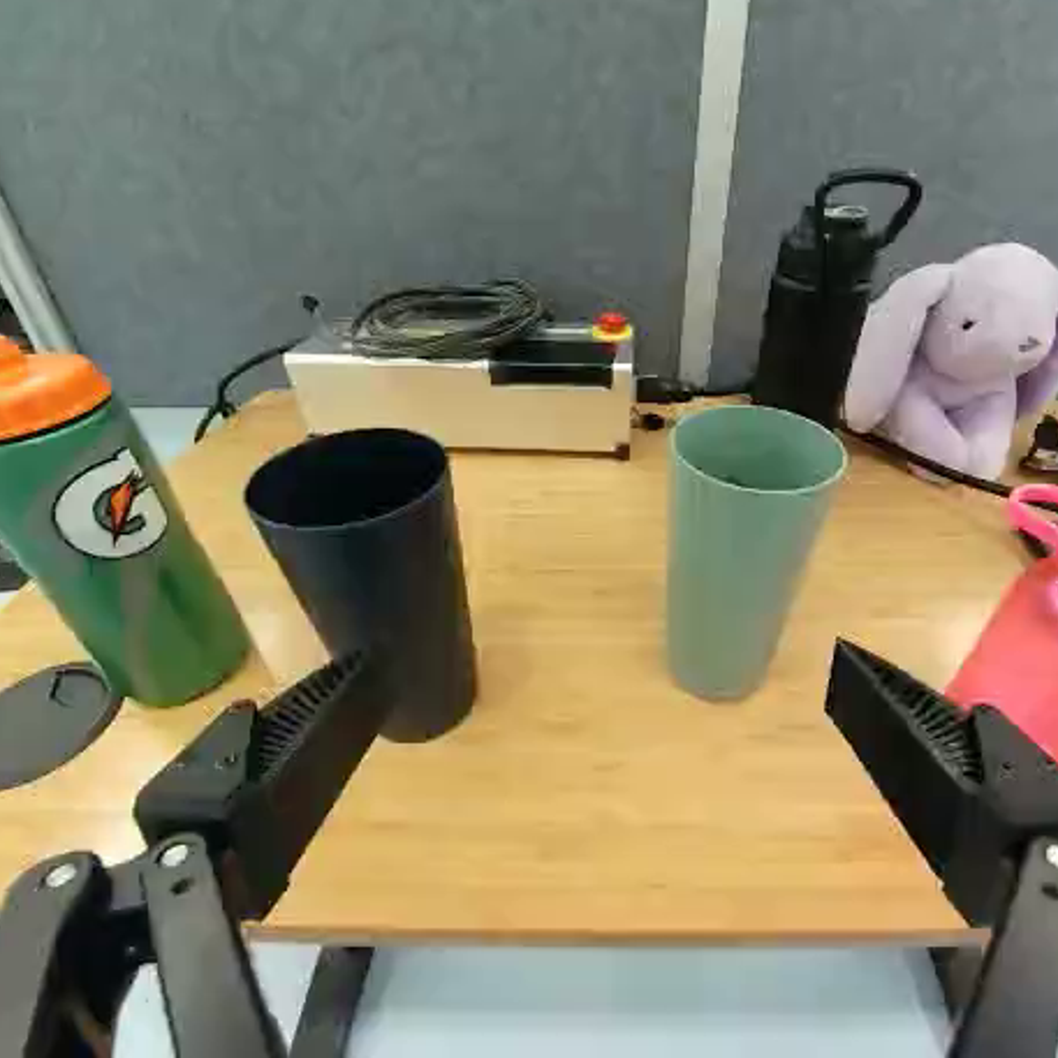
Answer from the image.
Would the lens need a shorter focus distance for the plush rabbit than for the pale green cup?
No.
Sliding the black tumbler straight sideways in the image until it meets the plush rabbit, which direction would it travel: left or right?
Right.
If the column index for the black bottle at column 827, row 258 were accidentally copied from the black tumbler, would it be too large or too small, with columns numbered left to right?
Too small.
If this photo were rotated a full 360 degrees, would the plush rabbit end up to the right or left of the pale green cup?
Right.
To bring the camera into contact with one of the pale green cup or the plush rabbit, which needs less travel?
The pale green cup.
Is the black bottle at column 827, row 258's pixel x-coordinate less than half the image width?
No.
